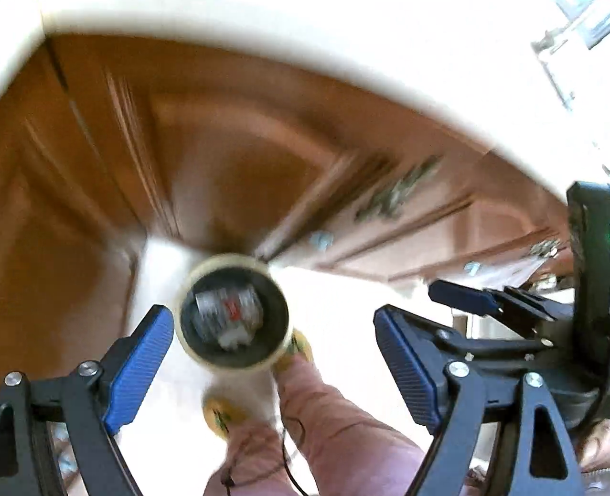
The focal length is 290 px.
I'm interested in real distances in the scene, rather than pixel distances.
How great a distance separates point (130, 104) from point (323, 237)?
331 millimetres

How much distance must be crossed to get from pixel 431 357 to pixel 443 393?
0.015m

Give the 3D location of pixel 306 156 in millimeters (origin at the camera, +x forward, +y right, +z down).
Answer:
(232, 2, -75)

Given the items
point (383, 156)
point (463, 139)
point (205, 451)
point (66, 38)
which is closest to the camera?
point (66, 38)

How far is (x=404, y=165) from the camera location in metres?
0.228

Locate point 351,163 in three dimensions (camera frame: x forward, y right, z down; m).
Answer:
(0.235, 0.040, -0.069)

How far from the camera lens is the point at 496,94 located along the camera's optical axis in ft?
0.499

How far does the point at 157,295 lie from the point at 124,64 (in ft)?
2.152

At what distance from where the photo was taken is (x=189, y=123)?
0.198 metres

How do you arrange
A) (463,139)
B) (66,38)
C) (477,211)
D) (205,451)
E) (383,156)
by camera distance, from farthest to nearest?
(205,451) > (477,211) > (383,156) > (463,139) > (66,38)

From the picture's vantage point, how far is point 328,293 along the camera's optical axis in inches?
35.18

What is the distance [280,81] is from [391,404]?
1001 mm

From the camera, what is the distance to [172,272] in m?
0.700

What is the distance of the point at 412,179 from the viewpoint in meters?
0.248

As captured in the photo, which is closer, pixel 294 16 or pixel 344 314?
pixel 294 16

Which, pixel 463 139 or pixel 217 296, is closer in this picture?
pixel 463 139

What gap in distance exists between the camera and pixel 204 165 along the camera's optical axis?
26.1cm

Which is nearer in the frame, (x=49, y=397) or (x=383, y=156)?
(x=49, y=397)

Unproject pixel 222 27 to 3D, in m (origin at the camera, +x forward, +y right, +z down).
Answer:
(0.112, -0.039, -0.109)

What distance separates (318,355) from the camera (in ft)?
2.815

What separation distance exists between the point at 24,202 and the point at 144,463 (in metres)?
0.782

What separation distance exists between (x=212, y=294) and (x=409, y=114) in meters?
0.611

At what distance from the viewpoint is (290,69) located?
0.141 metres
